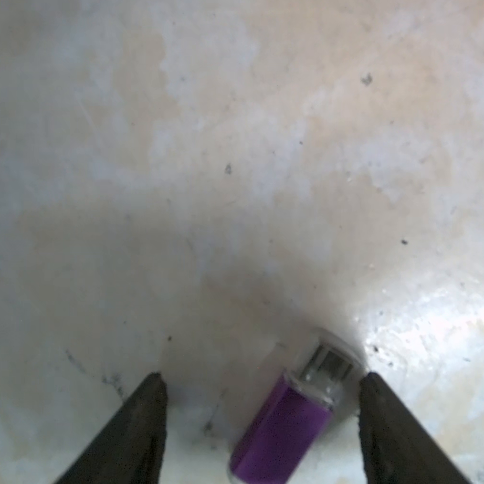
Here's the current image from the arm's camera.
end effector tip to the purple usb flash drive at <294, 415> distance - 1 cm
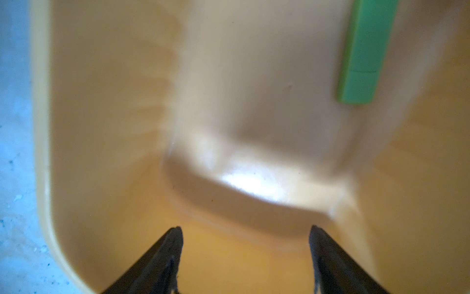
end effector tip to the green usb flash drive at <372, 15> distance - 14 cm
